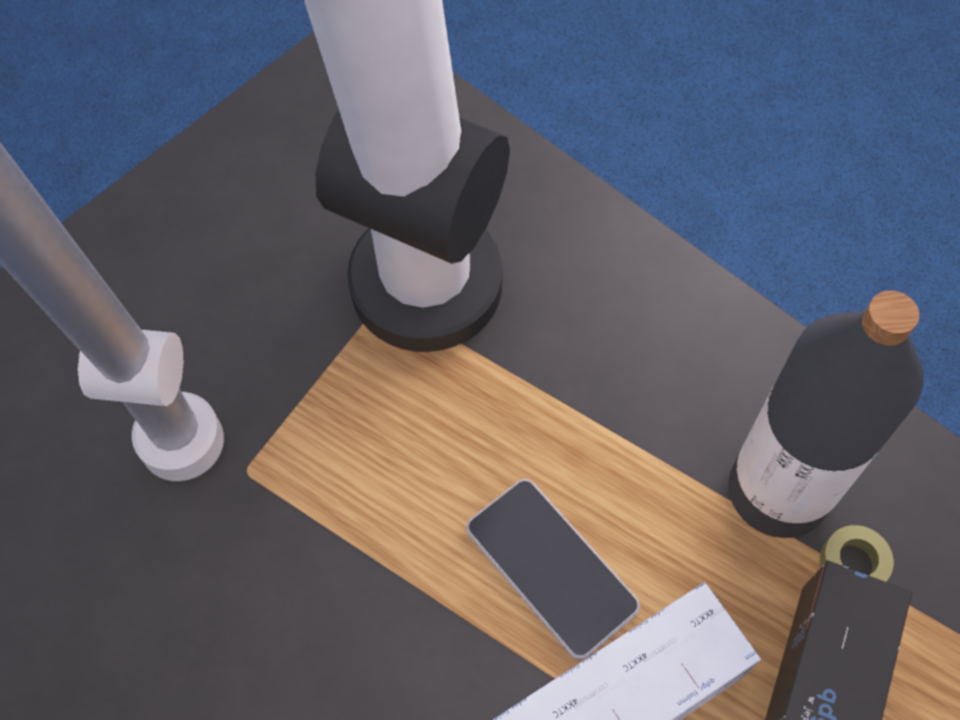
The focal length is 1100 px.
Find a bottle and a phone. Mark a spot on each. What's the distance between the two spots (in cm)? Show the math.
Bottle: pixel (828, 416), depth ≈ 73.2 cm
Phone: pixel (553, 569), depth ≈ 91.8 cm
Gap across the image ≈ 21.8 cm
Depth gap = 91.8 − 73.2 = 18.6 cm
Distance = √(gap across the image² + depth gap²) = √(21.8² + 18.6²) = 28.7 cm
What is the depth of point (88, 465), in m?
0.976
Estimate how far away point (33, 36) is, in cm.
228.0
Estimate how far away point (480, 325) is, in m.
1.017
